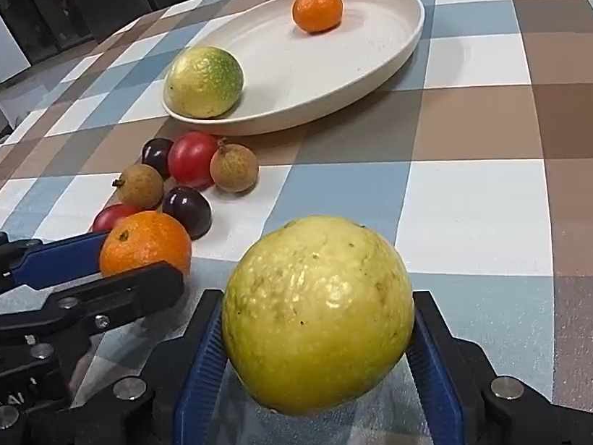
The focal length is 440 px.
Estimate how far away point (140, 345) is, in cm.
20.6
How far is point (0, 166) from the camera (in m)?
0.461
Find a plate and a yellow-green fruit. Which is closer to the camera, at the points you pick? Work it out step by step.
Plate: at (297, 76), depth ~ 34.0 cm
Yellow-green fruit: at (317, 302), depth ~ 9.7 cm
Comparison: 9.7 < 34.0
Closer to the camera: yellow-green fruit
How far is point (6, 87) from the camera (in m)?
3.066
